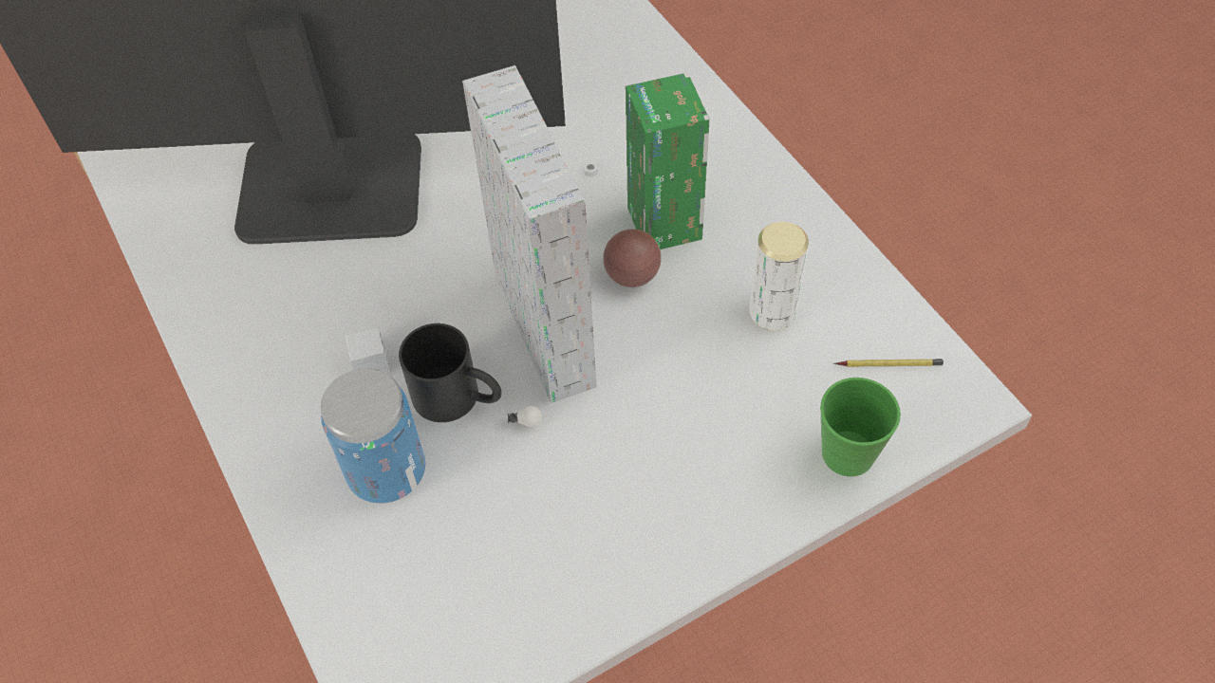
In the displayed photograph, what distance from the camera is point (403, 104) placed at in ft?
4.536

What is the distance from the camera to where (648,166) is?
1305 mm

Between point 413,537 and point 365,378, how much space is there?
17.5 centimetres

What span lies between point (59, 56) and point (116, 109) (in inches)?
3.44

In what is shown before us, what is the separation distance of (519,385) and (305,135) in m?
0.381

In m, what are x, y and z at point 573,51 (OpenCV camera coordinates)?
(-0.045, -0.391, 1.627)

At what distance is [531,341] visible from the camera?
1.303 m

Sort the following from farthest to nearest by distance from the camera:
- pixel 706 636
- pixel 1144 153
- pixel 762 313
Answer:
1. pixel 1144 153
2. pixel 706 636
3. pixel 762 313

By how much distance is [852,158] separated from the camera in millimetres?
2495

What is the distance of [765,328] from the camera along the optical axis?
1355 millimetres

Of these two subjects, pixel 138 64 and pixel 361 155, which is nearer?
pixel 138 64

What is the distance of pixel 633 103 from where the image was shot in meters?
1.286

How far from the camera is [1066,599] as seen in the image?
76.45 inches

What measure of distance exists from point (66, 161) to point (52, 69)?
1347mm

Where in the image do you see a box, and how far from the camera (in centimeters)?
[666,158], 130.3 centimeters

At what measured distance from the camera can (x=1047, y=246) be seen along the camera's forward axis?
7.716 ft

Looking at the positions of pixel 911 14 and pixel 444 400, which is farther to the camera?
pixel 911 14

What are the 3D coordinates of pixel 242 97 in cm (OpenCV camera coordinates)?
(-41.1, -27.5, 136.1)
